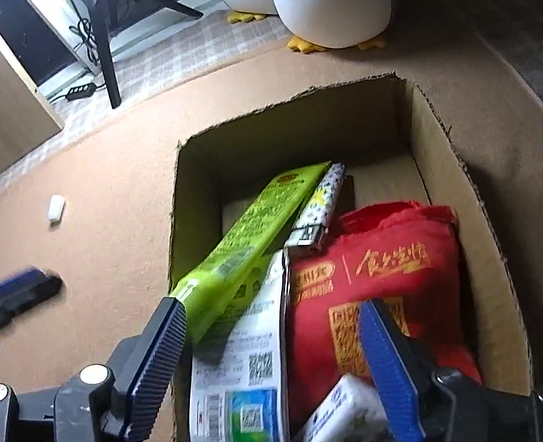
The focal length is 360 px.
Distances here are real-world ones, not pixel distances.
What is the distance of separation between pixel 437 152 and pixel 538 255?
101mm

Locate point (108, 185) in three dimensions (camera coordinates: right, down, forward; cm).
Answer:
(-17.5, -3.8, 35.7)

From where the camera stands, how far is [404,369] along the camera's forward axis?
0.079 meters

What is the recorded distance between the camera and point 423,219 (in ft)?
0.612

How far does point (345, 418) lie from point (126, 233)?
257 mm

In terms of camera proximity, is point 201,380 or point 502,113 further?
point 502,113

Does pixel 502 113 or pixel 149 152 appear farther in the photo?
pixel 149 152

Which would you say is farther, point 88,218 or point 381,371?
point 88,218

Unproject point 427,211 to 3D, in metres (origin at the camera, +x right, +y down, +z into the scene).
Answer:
(0.088, -0.005, 0.188)

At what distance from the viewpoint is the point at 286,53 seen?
14.14 inches

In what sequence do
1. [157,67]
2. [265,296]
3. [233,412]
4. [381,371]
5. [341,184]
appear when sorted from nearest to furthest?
[381,371], [233,412], [265,296], [341,184], [157,67]

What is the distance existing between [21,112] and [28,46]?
15.4 cm

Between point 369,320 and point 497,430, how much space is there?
0.182 feet

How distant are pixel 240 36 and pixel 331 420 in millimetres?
424

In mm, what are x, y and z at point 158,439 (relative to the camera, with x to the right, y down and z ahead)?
(-82, 161, 218)

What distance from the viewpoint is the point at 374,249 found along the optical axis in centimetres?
18.2

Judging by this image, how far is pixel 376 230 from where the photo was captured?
0.195 meters

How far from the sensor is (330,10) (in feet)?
0.906

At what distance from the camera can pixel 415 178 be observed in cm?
23.8

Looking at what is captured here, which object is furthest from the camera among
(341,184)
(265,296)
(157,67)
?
(157,67)

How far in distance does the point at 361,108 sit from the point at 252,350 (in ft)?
0.561

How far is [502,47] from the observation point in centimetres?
27.2

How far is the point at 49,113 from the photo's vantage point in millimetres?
438
